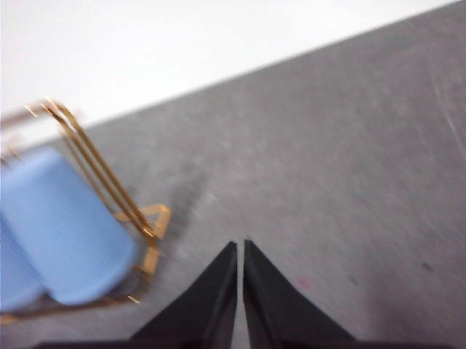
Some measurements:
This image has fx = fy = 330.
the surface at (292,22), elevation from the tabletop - 61 millimeters
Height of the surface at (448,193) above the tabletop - 0 millimeters
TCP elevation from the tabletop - 133 millimeters
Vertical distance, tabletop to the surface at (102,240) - 68 millimeters
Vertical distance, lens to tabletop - 224 millimeters
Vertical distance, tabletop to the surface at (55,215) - 109 millimeters
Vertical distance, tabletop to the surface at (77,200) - 107 millimeters
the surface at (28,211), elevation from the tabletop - 121 millimeters
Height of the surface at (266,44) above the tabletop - 39 millimeters
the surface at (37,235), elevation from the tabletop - 102 millimeters
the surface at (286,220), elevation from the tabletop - 0 millimeters
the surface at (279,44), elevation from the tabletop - 31 millimeters
